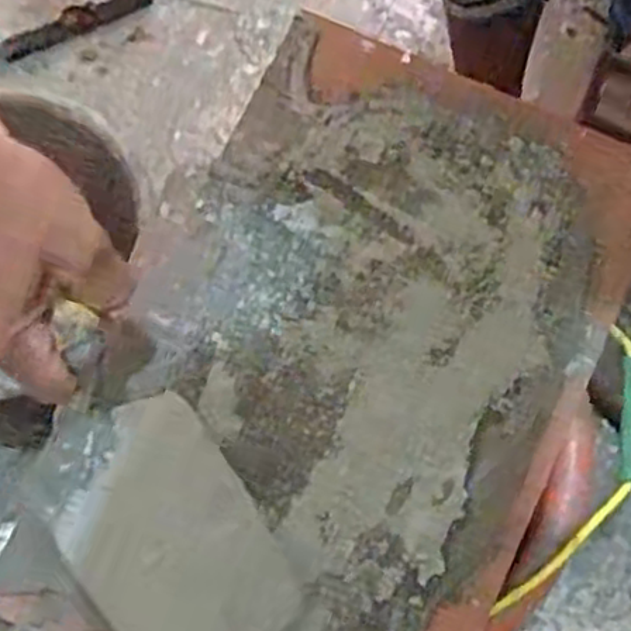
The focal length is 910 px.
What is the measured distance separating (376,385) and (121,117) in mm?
706

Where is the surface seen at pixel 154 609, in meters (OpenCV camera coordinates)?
(-0.075, 0.136, 0.408)

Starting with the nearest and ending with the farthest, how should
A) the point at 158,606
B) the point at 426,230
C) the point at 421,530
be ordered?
the point at 158,606 → the point at 421,530 → the point at 426,230

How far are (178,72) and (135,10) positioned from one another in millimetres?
90

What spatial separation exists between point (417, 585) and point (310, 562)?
2.24 inches

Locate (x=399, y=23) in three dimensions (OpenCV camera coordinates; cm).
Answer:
(9.9, -34.0, 111.4)

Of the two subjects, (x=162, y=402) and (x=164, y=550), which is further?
(x=162, y=402)

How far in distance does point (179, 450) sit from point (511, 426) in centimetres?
17.8

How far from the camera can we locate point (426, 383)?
492 mm

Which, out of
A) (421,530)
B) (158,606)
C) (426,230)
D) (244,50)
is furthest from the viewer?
(244,50)

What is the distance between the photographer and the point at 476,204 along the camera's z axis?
1.729 ft

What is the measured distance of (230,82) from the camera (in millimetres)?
1120

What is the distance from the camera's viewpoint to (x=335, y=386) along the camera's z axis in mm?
494

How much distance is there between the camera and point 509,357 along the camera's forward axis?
1.613ft

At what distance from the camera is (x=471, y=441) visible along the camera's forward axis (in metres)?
0.48

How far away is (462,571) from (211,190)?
0.26 meters

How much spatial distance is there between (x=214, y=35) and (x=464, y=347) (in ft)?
2.47

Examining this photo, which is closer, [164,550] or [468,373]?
[164,550]

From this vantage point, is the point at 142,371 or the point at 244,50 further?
the point at 244,50

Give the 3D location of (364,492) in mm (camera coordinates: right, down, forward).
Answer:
(26, 94, 473)

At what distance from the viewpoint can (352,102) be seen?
56.3cm

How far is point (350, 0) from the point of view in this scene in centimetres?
113.9

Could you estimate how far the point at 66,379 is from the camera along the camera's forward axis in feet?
1.37
